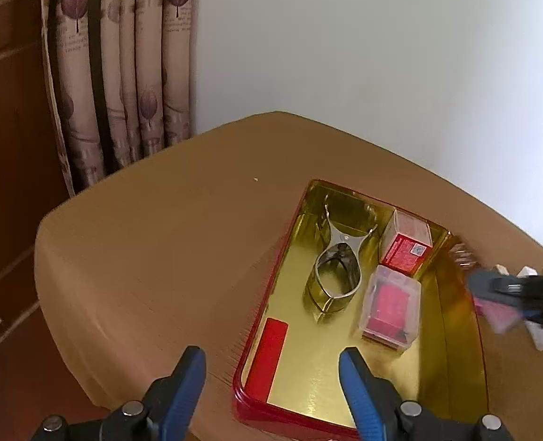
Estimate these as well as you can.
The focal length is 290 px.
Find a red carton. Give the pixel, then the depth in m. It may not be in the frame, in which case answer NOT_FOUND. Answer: [407, 245], 0.27 metres
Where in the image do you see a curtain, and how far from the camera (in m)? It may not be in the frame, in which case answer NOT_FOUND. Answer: [121, 67], 0.59 metres
